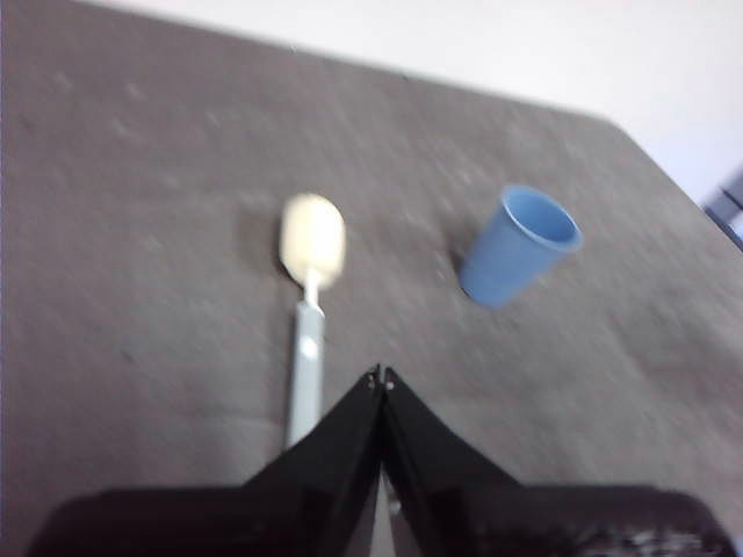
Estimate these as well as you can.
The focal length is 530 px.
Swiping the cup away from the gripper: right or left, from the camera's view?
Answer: right
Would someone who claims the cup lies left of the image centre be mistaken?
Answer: yes
